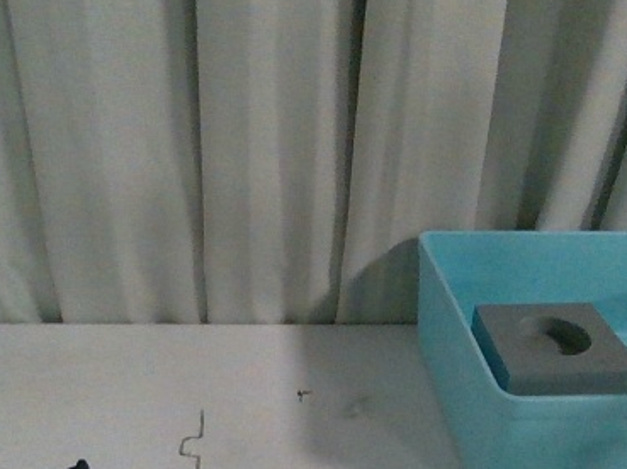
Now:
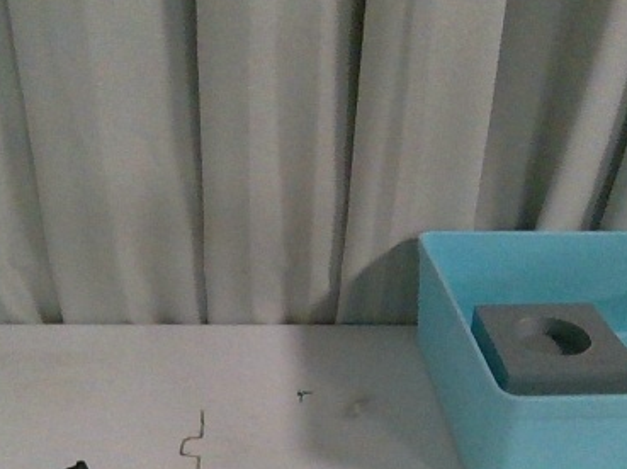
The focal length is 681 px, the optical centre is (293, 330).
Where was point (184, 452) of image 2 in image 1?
[183, 452]
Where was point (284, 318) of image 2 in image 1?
[284, 318]
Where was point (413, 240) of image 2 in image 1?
[414, 240]
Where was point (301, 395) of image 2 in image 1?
[301, 394]
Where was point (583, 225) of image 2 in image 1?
[584, 225]
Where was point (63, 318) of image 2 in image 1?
[62, 317]
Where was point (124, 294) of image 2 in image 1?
[124, 294]
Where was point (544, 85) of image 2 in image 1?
[545, 86]
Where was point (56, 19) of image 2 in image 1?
[56, 18]
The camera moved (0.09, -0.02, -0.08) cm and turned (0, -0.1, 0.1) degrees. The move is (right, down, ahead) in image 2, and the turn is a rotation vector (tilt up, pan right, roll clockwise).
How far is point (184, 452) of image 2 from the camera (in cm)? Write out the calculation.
In image 1: (183, 452)
Lens distortion: small
Without the rotation = (183, 452) rotated by (0, 0.1, -0.1) degrees = (184, 452)
Shift in x = 184 - 184 = 0 px, too small to triangulate
Depth by eye ≈ 48.7 cm
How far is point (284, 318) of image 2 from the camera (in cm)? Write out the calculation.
In image 1: (284, 318)
Lens distortion: small
Without the rotation = (284, 318) rotated by (0, 0.1, -0.1) degrees = (285, 318)
Shift in x = 285 - 284 = 1 px, too small to triangulate
Depth by eye ≈ 63.4 cm
